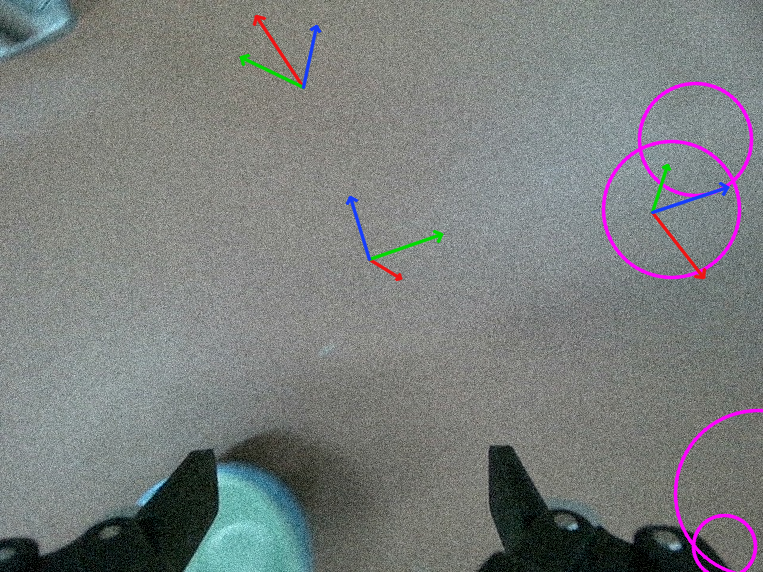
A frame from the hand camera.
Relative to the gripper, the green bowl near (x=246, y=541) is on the left.
